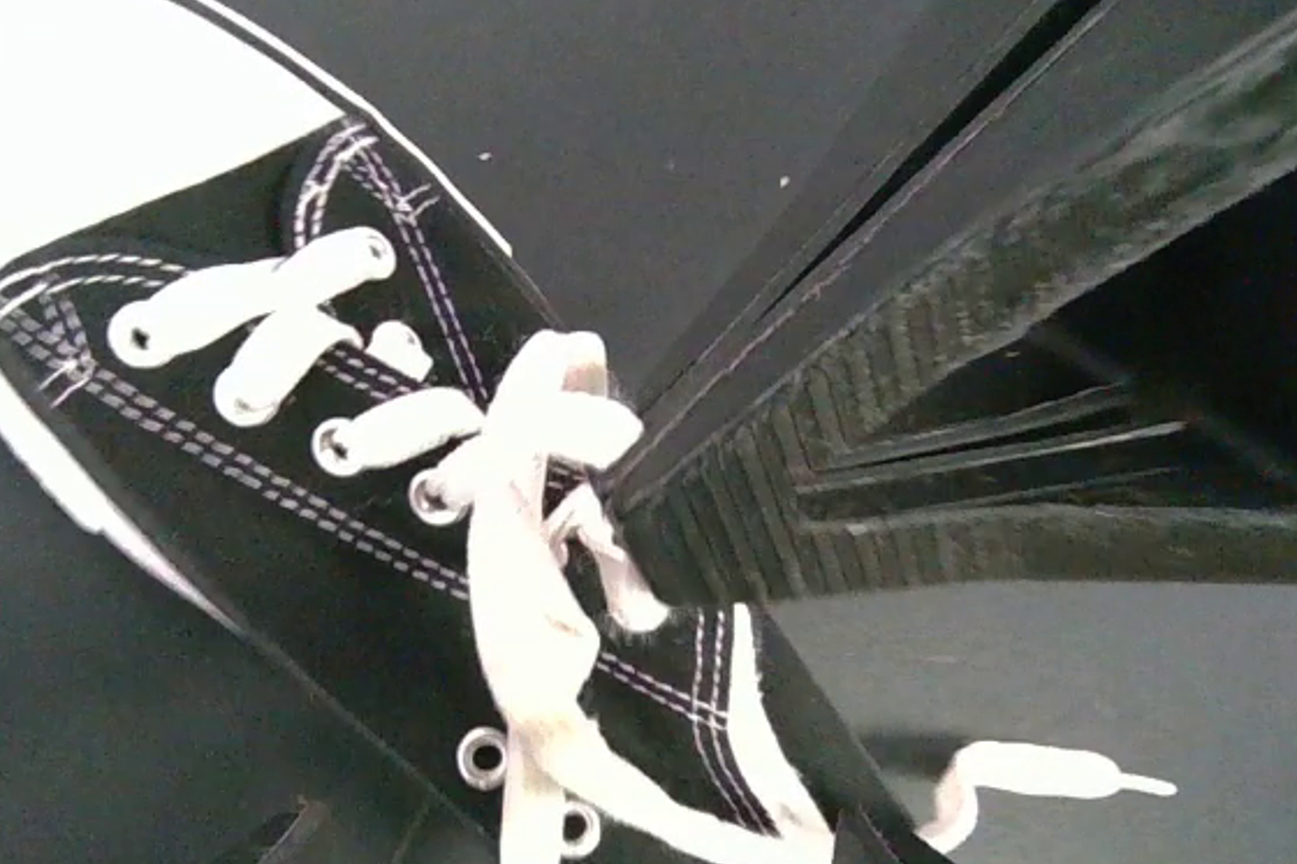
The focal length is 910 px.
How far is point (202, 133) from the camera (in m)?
0.147
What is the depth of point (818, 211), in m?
0.080
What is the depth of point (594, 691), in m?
0.145
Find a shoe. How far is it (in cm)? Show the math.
Pixel: (230, 313)
Edge pixels: (248, 640), (605, 379)
Apparent size = sqrt((605 - 248)^2 + (640 - 379)^2) = 442 px
Actual size ≈ 6.8 cm
Depth = focal length * actual size / apparent size = 910 * 6.8 / 442 = 14.0 cm
